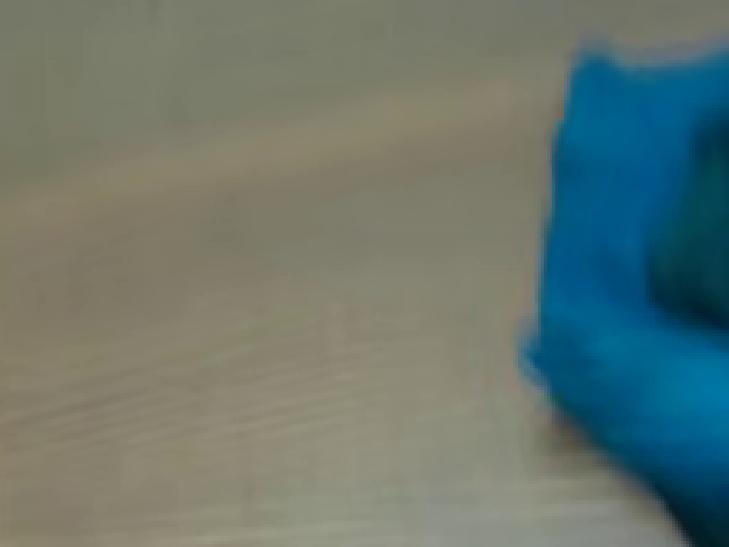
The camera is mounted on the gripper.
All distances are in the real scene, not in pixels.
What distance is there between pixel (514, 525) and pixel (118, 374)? 9.4 inches
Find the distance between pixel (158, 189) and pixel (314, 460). 12.0 inches
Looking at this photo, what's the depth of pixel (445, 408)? 18.4 inches
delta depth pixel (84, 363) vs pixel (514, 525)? 5.0 inches
